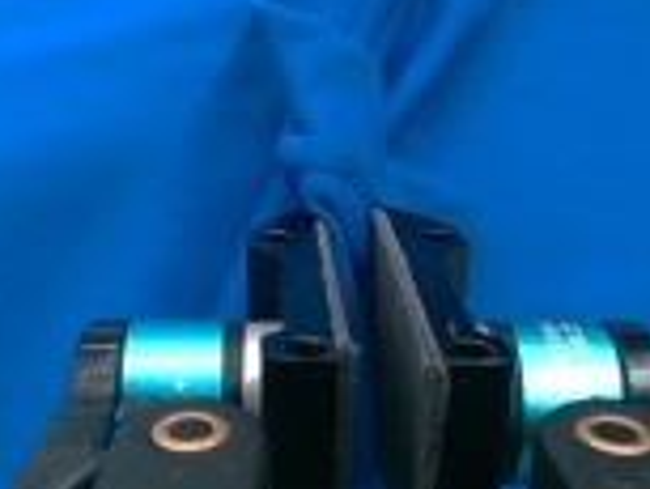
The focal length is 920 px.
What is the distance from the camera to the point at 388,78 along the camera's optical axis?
0.155m

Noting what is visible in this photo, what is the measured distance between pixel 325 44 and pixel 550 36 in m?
0.049

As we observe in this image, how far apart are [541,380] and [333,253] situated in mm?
28

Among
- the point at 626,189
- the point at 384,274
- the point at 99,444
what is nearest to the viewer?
the point at 99,444

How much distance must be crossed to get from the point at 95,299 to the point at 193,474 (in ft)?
0.242

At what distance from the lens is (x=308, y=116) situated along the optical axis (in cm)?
13.7

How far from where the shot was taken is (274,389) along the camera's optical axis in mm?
81

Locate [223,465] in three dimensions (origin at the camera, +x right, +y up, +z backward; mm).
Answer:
(-8, -17, -69)

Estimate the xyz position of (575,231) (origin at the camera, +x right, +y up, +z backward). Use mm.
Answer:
(38, 2, -144)

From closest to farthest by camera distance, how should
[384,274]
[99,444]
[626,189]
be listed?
[99,444] → [384,274] → [626,189]

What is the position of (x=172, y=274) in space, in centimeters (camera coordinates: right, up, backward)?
(-2.4, -0.5, -13.9)

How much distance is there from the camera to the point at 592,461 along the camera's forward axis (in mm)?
71

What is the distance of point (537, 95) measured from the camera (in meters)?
0.165

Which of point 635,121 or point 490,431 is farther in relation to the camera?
point 635,121

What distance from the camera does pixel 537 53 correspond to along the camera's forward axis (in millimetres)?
170

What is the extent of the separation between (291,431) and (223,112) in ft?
0.259

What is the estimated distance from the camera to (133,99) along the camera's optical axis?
0.151 m

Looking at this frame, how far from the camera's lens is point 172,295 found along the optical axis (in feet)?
0.453

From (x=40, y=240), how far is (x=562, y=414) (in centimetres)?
8.9

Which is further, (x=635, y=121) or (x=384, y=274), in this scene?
(x=635, y=121)

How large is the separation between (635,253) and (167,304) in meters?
0.071

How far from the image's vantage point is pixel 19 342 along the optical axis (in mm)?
132
